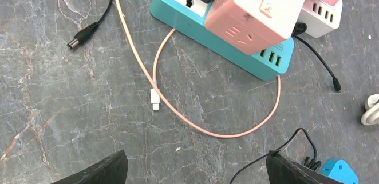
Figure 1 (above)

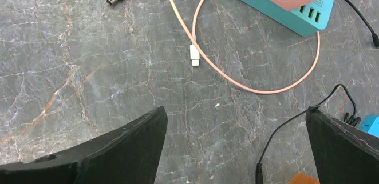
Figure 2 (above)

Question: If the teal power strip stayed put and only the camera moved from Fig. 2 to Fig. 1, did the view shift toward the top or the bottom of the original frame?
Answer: The top.

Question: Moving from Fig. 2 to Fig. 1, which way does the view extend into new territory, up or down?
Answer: Up.

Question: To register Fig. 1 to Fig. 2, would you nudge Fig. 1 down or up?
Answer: Up.

